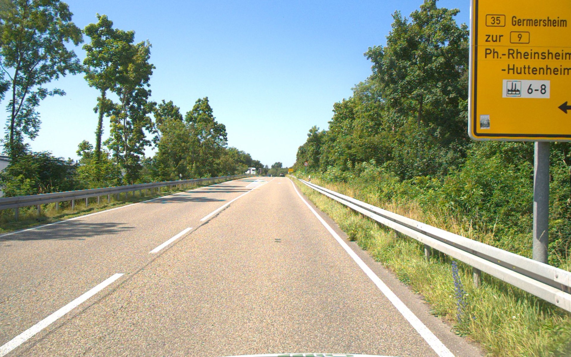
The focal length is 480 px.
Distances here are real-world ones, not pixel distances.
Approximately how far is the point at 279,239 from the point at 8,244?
18.8 feet

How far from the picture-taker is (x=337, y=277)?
725cm

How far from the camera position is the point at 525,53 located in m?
7.23

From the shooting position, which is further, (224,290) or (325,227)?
(325,227)

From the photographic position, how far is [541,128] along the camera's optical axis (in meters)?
7.25

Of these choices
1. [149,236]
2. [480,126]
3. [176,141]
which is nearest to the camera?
[480,126]

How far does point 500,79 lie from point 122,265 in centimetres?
656

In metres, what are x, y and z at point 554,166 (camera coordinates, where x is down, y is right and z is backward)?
(-0.31, 9.21, -16.72)

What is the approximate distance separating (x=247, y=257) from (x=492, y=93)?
4.87 meters

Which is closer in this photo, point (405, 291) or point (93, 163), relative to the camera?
point (405, 291)

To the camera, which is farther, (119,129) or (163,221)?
(119,129)

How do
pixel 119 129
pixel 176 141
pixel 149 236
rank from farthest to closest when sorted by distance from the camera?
pixel 176 141, pixel 119 129, pixel 149 236

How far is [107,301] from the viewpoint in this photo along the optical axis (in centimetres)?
577

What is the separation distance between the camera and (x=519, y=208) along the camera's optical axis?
1309 centimetres

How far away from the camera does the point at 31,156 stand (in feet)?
73.9

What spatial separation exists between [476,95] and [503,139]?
3.04 feet

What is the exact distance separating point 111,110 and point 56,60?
24.6m

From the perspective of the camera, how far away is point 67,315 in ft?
17.0

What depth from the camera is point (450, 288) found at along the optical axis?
5818mm

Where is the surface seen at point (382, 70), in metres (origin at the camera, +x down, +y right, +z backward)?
(-7.53, 6.98, -36.29)

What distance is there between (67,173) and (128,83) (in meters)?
12.3

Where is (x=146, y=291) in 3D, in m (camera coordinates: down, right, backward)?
(1.45, -1.88, -6.27)

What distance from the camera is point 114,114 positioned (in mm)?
49632
